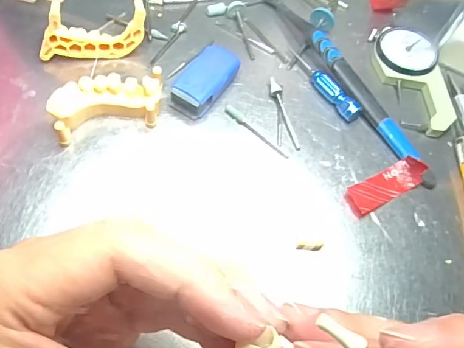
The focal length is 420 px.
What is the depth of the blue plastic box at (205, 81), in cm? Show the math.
Edge pixels: (229, 50), (177, 110)
Physical span ≈ 4.6 cm
Span in pixels = √((229 - 177)² + (110 - 50)²) = 79 px
Depth = focal length × physical span / span in pixels = 420 × 4.6 / 79 = 24.5 cm
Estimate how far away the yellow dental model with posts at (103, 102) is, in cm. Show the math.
Edge pixels: (46, 110), (162, 85)
Physical span ≈ 6.6 cm
Span in pixels = √((162 - 46)² + (110 - 85)²) = 119 px
Depth = focal length × physical span / span in pixels = 420 × 6.6 / 119 = 23.3 cm
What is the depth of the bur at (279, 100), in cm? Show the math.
Edge pixels: (272, 76), (295, 150)
Physical span ≈ 4.5 cm
Span in pixels = √((295 - 272)² + (150 - 76)²) = 77 px
Depth = focal length × physical span / span in pixels = 420 × 4.5 / 77 = 24.5 cm
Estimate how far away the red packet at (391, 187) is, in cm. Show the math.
Edge pixels: (349, 206), (425, 164)
Physical span ≈ 4.6 cm
Span in pixels = √((425 - 349)² + (206 - 164)²) = 87 px
Depth = focal length × physical span / span in pixels = 420 × 4.6 / 87 = 22.2 cm
